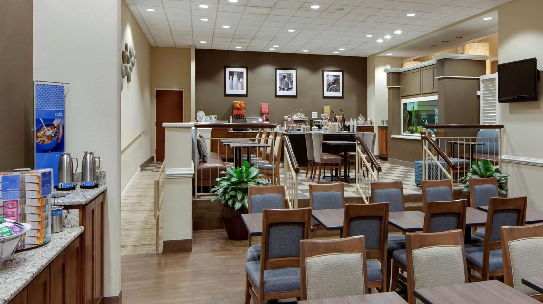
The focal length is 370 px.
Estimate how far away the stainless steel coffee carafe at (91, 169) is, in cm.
262.7
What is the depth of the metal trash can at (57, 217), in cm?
208.6
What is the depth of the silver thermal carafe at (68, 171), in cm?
253.1
